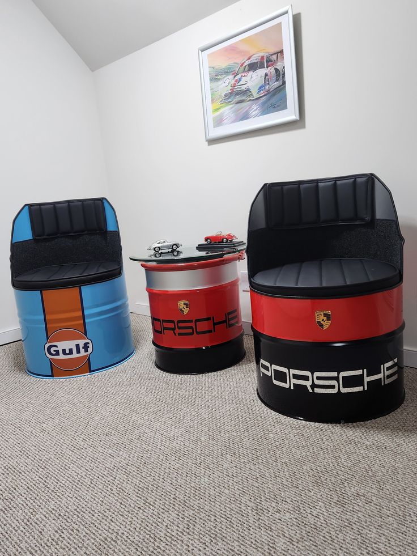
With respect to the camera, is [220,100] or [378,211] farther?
[220,100]

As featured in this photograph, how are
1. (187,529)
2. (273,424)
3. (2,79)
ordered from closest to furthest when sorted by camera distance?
(187,529), (273,424), (2,79)

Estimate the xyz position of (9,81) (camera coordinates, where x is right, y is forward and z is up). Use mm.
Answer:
(-1348, 2852, 1334)

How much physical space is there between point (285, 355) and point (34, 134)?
2.46 m

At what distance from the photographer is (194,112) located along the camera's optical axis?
2.66 meters

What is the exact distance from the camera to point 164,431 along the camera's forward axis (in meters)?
1.62

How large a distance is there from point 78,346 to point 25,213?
2.78 feet

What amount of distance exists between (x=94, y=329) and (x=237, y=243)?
88 centimetres

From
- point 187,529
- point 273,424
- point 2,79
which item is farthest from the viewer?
point 2,79

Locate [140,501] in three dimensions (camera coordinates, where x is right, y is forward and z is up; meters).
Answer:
(-0.20, 1.24, -0.66)

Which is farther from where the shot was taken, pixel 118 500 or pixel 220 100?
pixel 220 100

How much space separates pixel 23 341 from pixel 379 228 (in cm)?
189

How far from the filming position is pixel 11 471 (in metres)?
1.44

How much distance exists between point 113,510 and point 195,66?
7.87 ft

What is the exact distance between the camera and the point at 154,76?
111 inches

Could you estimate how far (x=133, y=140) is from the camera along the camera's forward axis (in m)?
3.09

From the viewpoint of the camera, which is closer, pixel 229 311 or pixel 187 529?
pixel 187 529

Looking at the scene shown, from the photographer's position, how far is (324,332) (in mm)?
1474

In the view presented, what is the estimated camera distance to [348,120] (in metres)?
2.01

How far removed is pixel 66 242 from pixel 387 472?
2.05 m

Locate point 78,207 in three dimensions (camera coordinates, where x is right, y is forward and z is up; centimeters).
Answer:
(-77, 250, 42)

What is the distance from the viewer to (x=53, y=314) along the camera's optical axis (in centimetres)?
218

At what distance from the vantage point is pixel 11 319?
2941 millimetres
